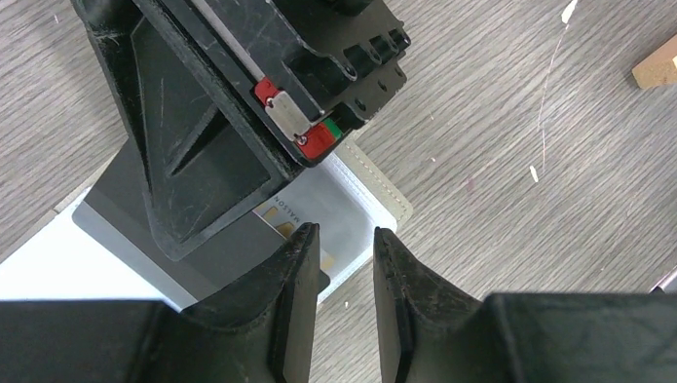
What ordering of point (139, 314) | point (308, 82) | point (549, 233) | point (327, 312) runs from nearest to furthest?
point (139, 314)
point (308, 82)
point (327, 312)
point (549, 233)

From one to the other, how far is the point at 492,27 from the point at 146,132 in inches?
6.30

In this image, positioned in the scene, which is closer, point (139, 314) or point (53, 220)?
point (139, 314)

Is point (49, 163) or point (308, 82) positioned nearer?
point (308, 82)

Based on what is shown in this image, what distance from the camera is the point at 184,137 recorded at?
119mm

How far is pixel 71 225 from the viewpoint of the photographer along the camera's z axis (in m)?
0.160

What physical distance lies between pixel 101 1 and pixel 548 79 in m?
0.191

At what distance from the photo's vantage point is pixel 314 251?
139 millimetres

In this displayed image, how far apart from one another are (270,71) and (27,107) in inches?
5.22

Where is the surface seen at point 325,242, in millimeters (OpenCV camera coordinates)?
(-5, 20, 168)

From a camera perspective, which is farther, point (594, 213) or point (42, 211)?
point (594, 213)

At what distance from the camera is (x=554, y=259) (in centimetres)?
20.9

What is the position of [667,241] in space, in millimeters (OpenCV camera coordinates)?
(180, 27, 222)

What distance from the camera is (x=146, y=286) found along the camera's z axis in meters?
0.160

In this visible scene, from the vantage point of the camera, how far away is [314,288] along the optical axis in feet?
0.466

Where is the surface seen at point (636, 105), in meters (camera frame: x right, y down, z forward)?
(0.158, -0.045, 0.215)

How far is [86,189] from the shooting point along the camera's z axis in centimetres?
16.5

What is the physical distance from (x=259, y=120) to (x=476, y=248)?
0.469 feet

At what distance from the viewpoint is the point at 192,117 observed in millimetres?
115

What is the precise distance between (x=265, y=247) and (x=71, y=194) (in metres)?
0.077

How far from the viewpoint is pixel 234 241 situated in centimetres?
16.3

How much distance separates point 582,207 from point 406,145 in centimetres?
10.0

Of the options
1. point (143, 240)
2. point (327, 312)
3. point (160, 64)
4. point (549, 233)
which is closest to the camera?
point (160, 64)
